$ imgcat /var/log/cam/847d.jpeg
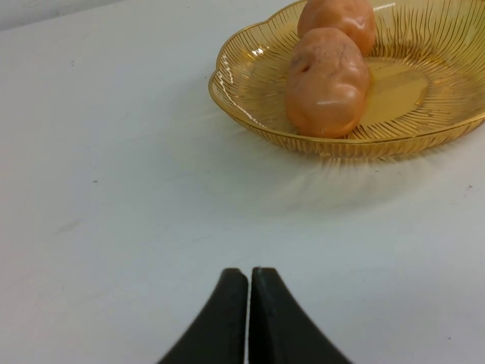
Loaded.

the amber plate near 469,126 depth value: 0.293 metres
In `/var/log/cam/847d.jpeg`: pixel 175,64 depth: 0.507 metres
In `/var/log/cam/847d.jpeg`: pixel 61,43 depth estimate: 0.601 metres
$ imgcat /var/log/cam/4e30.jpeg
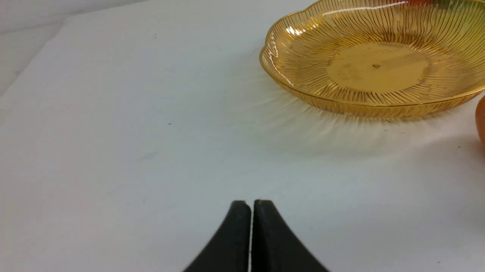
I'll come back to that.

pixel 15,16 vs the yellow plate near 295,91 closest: the yellow plate near 295,91
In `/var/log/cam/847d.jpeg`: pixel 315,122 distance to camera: 0.310 metres
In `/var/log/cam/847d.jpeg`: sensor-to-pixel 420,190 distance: 0.309 metres
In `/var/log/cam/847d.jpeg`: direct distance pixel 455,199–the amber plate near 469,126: 0.047 metres
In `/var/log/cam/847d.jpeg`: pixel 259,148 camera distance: 0.371 metres
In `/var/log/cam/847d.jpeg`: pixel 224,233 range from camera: 0.307 metres
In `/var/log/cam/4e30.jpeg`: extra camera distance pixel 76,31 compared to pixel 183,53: 0.124 metres
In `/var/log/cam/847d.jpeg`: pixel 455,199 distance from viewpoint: 0.297 metres
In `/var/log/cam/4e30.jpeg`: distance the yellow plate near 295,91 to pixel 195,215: 0.142 metres
